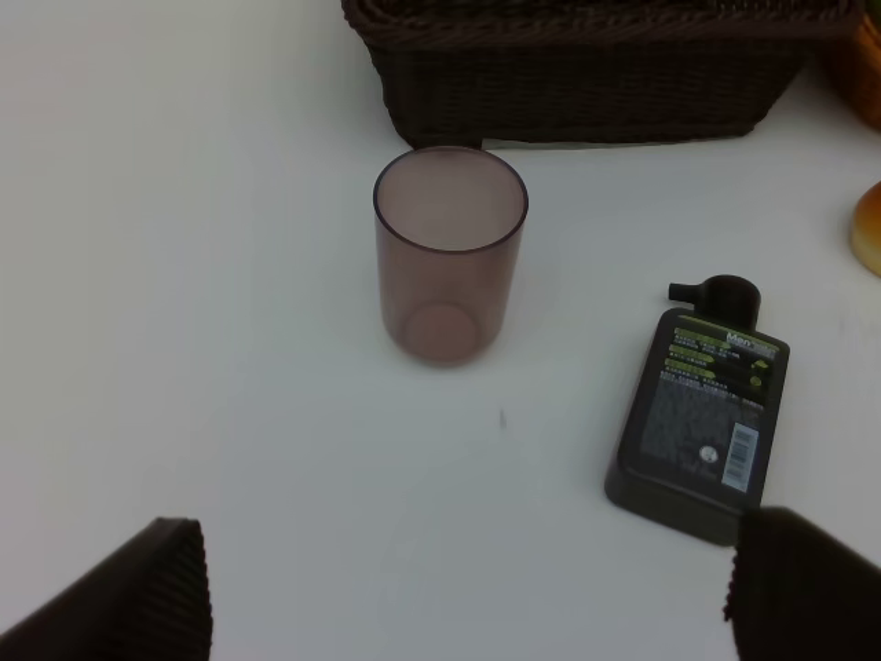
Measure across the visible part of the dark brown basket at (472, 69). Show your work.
Real size ≈ 24.2 cm
Edge pixels: (380, 73), (794, 73)
Size in the image = 794 − 380 = 414 px
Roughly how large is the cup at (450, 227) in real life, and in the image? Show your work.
Real size ≈ 10.8 cm
Edge pixels: (450, 148), (450, 362)
Size in the image = 362 − 148 = 214 px
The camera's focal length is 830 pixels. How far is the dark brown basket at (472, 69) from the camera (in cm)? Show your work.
Distance = focal length × real size / size in the image = 830 × 24.2 / 414 = 48.5 cm
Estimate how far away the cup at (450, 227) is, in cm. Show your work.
Distance = focal length × real size / size in the image = 830 × 10.8 / 214 = 41.9 cm
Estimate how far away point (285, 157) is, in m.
0.52
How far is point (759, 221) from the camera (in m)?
0.51
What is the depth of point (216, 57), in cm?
56.8
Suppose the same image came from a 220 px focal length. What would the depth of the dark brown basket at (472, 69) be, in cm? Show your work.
Distance = focal length × real size / size in the image = 220 × 24.2 / 414 = 12.9 cm
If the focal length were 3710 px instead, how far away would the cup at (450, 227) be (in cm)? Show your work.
Distance = focal length × real size / size in the image = 3710 × 10.8 / 214 = 187.2 cm
